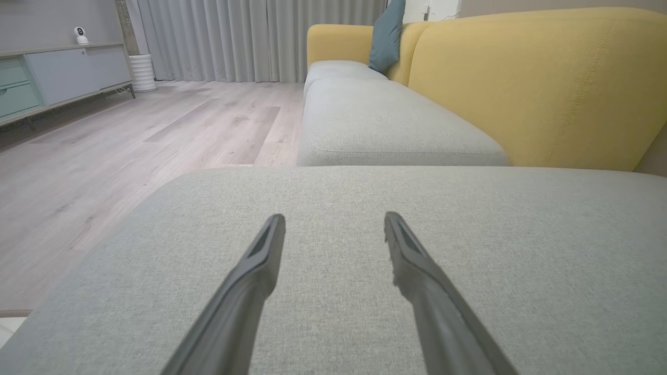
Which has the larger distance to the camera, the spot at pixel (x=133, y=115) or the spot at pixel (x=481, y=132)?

That would be the spot at pixel (x=133, y=115).

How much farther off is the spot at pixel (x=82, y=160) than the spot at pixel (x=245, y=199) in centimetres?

Around 92.3 cm, I think.

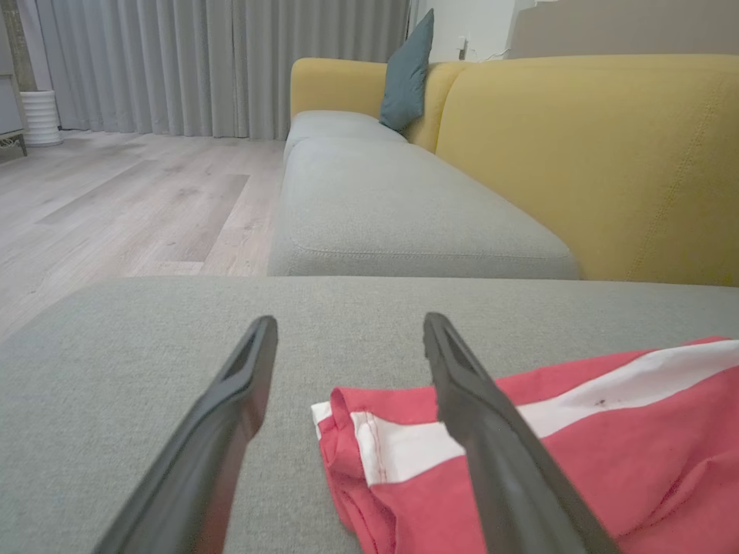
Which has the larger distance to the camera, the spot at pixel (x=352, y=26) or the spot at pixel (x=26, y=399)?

That would be the spot at pixel (x=352, y=26).

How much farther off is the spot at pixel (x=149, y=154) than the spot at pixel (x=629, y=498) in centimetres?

Around 242.8 cm, I think.

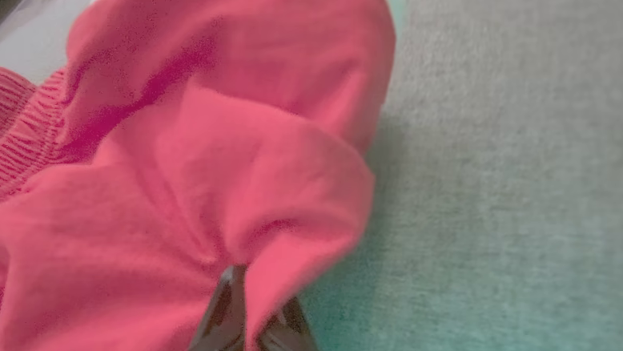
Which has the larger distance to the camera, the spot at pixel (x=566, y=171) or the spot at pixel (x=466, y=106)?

That would be the spot at pixel (x=466, y=106).

